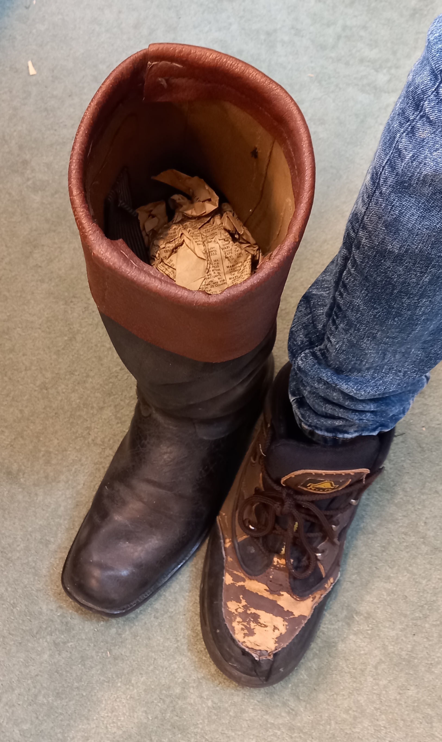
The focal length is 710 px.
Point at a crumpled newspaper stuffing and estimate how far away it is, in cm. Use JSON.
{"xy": [198, 237], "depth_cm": 54.4}
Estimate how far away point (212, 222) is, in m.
0.548
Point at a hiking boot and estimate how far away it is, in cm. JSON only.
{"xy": [281, 541], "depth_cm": 56.8}
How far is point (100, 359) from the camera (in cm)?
70.1
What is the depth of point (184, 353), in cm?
44.8
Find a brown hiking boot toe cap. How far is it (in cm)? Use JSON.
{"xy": [226, 639], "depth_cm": 56.2}
